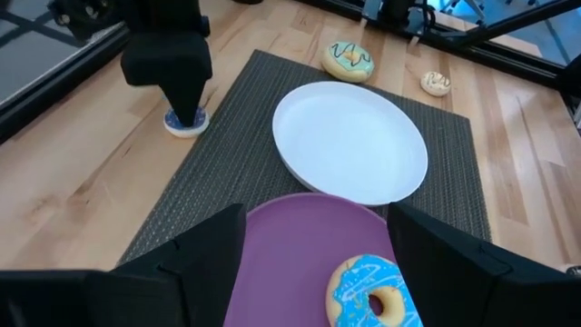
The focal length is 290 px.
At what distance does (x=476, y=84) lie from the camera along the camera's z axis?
54.2 centimetres

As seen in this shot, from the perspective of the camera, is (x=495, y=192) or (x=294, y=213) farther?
(x=495, y=192)

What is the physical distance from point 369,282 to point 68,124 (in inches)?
13.58

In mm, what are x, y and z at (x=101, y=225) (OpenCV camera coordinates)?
(-171, 53, 260)

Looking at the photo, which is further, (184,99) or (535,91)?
(535,91)

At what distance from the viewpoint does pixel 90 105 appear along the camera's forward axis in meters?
0.34

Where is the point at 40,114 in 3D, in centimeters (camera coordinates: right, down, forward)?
(-27.4, -5.6, 31.6)

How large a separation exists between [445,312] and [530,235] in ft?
1.23

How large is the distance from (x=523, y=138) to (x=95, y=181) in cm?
59.5

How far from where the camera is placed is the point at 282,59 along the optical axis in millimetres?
465

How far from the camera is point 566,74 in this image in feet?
1.88

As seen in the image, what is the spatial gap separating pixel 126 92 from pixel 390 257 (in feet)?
1.17

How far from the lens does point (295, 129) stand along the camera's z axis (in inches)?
14.34

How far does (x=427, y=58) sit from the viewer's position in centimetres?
56.2

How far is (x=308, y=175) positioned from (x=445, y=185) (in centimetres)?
18.5

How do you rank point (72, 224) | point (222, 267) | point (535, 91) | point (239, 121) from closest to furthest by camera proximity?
point (222, 267)
point (72, 224)
point (239, 121)
point (535, 91)

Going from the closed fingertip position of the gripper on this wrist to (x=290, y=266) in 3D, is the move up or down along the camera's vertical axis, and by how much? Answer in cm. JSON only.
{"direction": "down", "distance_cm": 7.1}

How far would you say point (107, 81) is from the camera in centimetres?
36.3

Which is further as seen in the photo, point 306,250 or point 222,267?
point 306,250

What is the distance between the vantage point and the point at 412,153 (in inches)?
14.77

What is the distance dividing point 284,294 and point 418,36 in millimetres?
549

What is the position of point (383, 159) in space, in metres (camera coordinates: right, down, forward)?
(0.115, -0.009, 0.372)

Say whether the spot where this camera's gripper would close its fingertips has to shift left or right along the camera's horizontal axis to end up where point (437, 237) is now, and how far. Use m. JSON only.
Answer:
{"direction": "right", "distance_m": 0.027}

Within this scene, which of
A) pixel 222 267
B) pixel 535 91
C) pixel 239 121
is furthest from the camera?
pixel 535 91

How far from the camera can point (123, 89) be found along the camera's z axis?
36.0cm

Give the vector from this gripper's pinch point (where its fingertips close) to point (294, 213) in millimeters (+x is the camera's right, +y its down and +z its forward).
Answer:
(-8, 27, 179)

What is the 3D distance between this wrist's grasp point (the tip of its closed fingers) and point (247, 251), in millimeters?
169
